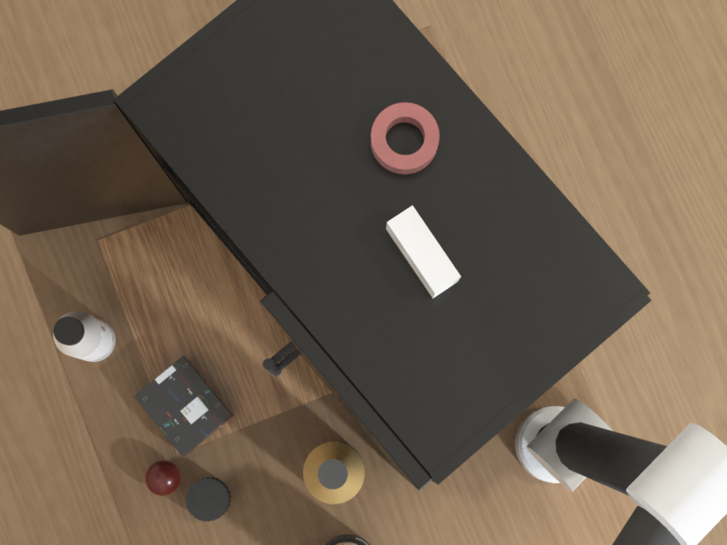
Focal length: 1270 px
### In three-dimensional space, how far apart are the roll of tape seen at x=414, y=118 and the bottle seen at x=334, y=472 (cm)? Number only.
41.5

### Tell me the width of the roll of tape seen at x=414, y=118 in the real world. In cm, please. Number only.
5.5

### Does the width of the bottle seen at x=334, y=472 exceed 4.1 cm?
Yes

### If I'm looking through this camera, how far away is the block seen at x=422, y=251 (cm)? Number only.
100.4

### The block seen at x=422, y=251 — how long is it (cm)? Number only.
7.0

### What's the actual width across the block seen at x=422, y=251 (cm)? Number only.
2.8

